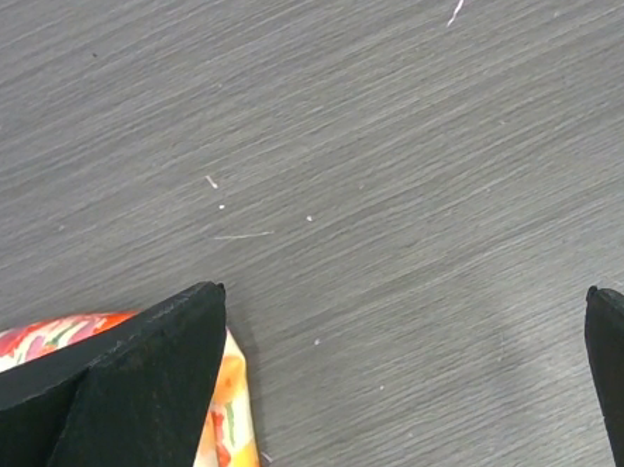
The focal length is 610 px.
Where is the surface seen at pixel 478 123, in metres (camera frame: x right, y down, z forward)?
(0.099, -0.066, 0.352)

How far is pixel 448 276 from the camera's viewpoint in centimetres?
34.2

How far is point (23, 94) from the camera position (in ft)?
1.43

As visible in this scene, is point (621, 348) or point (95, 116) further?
point (95, 116)

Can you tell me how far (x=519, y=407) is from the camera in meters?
0.32

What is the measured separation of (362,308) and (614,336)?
0.772 ft

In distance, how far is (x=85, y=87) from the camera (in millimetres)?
425

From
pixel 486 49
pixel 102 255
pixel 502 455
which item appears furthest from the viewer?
pixel 102 255

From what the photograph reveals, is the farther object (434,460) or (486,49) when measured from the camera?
(486,49)

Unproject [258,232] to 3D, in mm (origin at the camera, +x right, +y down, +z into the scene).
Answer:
(-30, -1, 376)

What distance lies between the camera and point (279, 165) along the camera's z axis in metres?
0.38

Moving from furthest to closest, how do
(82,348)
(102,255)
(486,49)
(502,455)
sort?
(102,255) → (486,49) → (502,455) → (82,348)

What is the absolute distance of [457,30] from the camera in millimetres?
366

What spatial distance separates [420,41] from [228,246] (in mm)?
172

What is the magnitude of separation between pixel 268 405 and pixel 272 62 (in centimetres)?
21.0

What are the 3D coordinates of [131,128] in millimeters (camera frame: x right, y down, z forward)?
(-113, -67, 411)

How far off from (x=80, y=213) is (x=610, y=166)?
1.066ft

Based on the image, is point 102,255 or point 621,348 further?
point 102,255

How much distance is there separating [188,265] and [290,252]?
0.06 metres

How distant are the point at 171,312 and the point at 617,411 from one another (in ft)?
0.31

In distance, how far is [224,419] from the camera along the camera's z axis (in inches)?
13.44

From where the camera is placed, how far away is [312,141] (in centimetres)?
37.7

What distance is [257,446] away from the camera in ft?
1.16
